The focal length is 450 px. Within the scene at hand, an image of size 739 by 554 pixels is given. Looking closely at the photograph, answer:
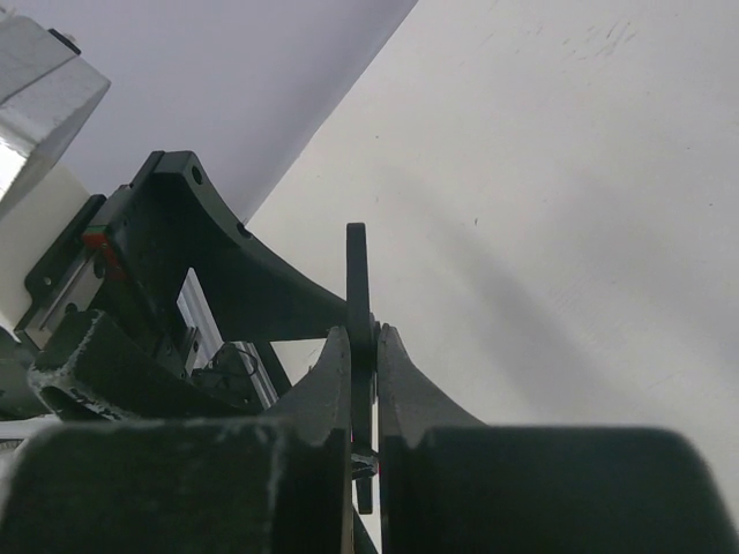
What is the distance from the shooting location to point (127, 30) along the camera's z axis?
1.673 ft

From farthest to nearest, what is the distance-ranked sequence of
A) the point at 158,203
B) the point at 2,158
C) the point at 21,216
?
1. the point at 158,203
2. the point at 21,216
3. the point at 2,158

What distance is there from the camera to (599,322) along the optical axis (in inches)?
13.45

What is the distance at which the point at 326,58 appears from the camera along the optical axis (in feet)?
2.12

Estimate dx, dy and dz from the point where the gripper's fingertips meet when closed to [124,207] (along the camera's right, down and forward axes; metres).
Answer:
(-0.085, -0.044, 0.007)

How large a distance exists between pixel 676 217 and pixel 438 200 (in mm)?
209

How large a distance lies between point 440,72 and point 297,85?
9.35 inches

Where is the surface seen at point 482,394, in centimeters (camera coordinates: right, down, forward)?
(9.4, 9.4, 37.9)

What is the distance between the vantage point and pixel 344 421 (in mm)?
78

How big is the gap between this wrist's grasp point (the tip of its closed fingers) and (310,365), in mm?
370

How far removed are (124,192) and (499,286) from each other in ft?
1.02

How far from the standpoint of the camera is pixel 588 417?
32.8 cm

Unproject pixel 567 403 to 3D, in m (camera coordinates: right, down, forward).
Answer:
(0.149, 0.091, 0.339)

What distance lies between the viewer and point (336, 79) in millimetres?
672

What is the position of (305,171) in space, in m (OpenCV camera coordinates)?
(-0.088, -0.151, 0.607)

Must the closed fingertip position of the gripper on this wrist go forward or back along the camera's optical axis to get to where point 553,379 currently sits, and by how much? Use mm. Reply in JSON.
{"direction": "forward", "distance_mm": 200}

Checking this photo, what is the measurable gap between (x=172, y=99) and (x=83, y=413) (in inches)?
22.53

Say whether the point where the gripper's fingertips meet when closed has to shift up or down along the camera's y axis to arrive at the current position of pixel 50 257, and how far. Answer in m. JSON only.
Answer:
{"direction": "up", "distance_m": 0.025}

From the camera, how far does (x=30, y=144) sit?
0.10 metres

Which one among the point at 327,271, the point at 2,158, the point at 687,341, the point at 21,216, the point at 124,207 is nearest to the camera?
the point at 2,158

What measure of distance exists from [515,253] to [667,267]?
11.5 cm

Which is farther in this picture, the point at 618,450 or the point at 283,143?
the point at 283,143

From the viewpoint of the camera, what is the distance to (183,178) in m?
0.18

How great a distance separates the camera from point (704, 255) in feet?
1.03

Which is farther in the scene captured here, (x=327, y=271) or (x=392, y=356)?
(x=327, y=271)

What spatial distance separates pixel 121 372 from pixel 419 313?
341mm

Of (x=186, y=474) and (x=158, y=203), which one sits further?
(x=158, y=203)
